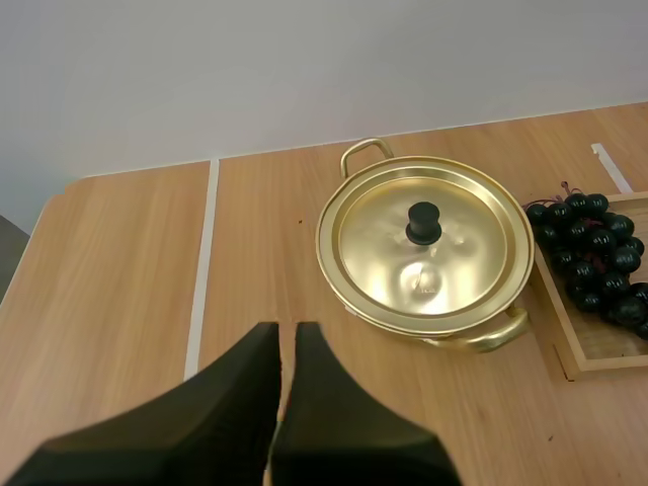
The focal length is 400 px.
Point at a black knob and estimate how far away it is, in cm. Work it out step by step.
Pixel: (424, 224)
Endpoints: (423, 201), (423, 245)
Size in pixels = 245 - 201 = 44 px
True size ~ 3.4 cm
Distance = focal length * true size / size in pixels = 400 * 3.4 / 44 = 30.9 cm
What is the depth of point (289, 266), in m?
0.403
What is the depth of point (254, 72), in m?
0.409
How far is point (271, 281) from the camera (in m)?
0.395
